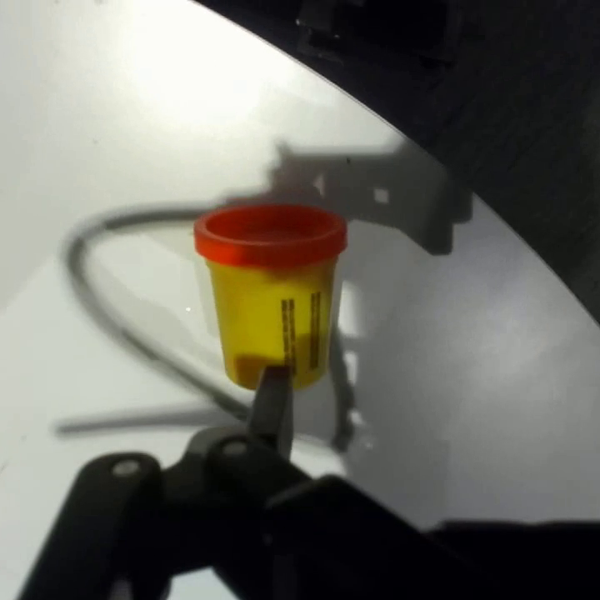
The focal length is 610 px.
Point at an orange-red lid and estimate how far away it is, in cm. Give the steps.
Pixel: (275, 236)
Edges: (194, 236), (346, 236)
Span in pixels = 346 - 194 = 152 px
True span ~ 4.7 cm
Distance from the camera = focal length * true span / span in pixels = 610 * 4.7 / 152 = 18.9 cm
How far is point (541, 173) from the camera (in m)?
0.810
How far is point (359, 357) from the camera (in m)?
0.246
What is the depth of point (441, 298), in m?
0.240
